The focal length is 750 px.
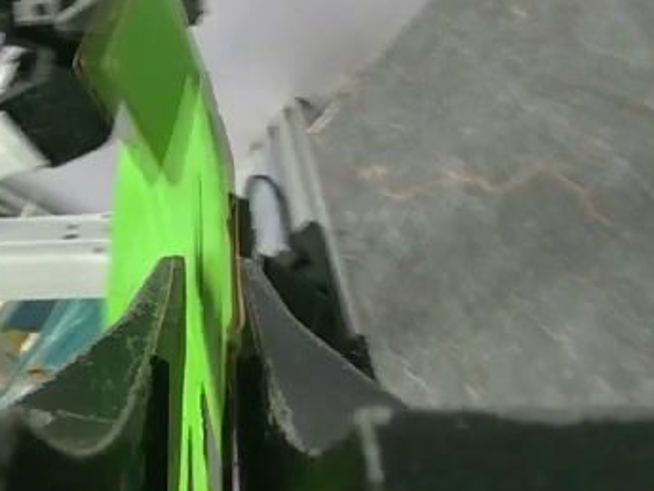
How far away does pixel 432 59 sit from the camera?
0.654m

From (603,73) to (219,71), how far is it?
437 mm

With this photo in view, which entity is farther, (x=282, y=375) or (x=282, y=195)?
(x=282, y=195)

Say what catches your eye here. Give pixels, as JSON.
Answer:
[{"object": "green sheet", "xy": [160, 105]}]

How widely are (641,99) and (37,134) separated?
1.167ft

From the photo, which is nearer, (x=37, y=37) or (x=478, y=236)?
(x=37, y=37)

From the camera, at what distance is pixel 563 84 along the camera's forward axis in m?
0.515

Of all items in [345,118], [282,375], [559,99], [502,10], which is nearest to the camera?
[282,375]

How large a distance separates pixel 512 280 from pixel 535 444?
0.449 meters

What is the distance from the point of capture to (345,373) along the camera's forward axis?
9.2 centimetres

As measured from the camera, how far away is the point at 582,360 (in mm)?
413

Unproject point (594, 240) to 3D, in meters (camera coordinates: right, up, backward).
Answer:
(0.147, 0.004, -0.441)

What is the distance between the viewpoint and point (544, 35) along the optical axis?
0.551 m

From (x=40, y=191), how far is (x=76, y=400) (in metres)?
0.846

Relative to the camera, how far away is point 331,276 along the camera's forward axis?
61.6cm

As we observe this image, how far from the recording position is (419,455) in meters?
0.035

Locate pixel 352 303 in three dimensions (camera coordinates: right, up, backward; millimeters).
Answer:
(18, -43, -585)

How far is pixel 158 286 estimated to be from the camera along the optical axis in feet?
0.404
